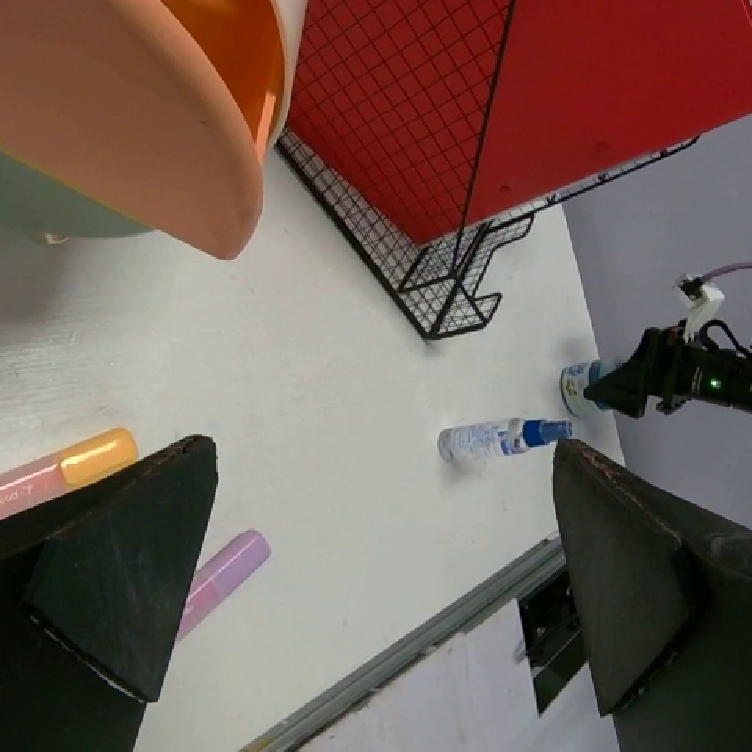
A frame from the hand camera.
If my eyes are on the bottle @ [502, 441] and I'm where the camera is, should I glance right or left to spot the drum @ [118, 126]?
left
If a sheet were pulled sideways across the picture so it covered the bottle @ [502, 441] before the drum @ [118, 126], which side would it come from, left or right?
right
Which of the bottle @ [502, 441] or the drum @ [118, 126] has the larger y coordinate if y increases upward in the image?
the drum
To drag a selection box from the center of the drum @ [118, 126] to the center of the bottle @ [502, 441] in top-origin pixel coordinates, would the y displacement be negative or positive?
positive
